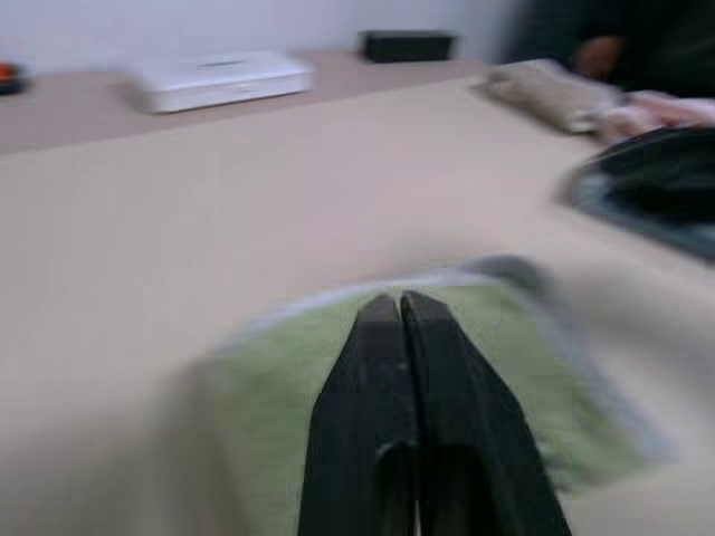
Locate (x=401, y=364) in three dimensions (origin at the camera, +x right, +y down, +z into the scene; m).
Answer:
(0.007, 0.015, 0.069)

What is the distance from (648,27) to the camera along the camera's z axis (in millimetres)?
818

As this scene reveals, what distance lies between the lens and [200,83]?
1.459 ft

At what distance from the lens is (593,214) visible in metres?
0.375

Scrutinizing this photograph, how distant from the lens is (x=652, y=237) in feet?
1.178

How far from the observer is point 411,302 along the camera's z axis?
0.088 metres

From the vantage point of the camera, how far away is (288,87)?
51.2cm

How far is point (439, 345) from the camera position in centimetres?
7.2

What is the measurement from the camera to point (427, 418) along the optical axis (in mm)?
61

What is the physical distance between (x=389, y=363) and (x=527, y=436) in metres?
0.022

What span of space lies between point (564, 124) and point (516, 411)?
0.545 metres

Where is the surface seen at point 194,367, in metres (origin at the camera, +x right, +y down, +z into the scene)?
(-0.074, 0.045, 0.199)

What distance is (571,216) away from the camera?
1.211 feet

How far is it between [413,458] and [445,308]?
32 millimetres

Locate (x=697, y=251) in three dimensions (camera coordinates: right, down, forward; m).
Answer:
(0.269, -0.015, 0.343)

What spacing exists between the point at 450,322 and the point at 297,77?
50.6 cm
